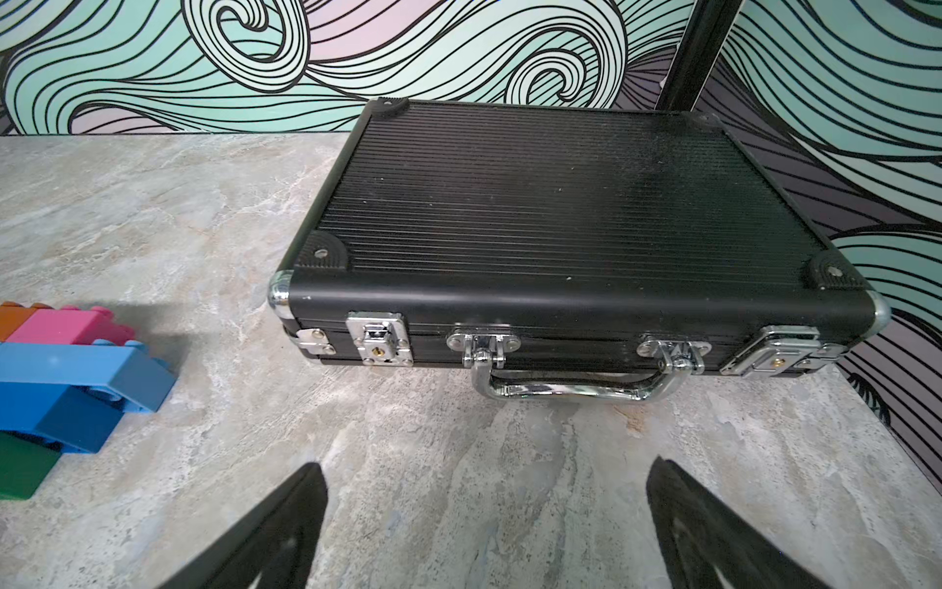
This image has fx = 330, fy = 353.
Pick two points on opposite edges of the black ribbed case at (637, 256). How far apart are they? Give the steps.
Real size ≈ 29.6 cm
Edge pixels: (292, 241), (854, 267)
Apparent size = √((854 - 292)² + (267 - 241)²) = 563 px
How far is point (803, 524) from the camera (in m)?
0.160
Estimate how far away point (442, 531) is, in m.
0.152
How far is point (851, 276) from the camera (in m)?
0.172
